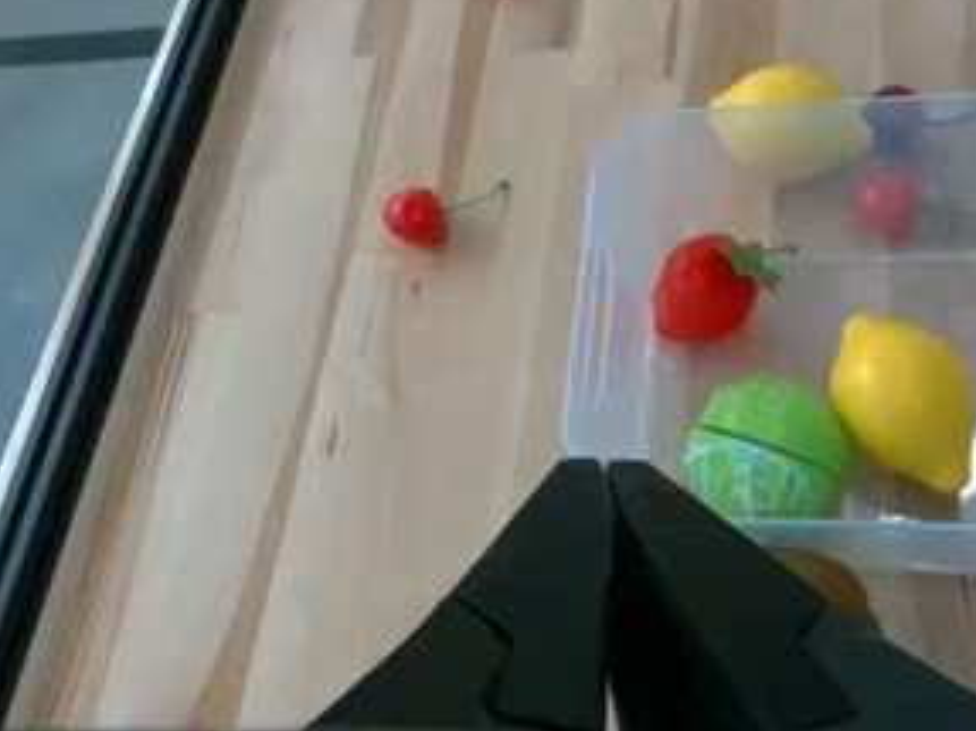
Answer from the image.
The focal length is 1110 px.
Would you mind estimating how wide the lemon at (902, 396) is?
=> Approximately 4.7 centimeters.
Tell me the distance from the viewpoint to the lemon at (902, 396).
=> Roughly 35.3 centimeters from the viewpoint.
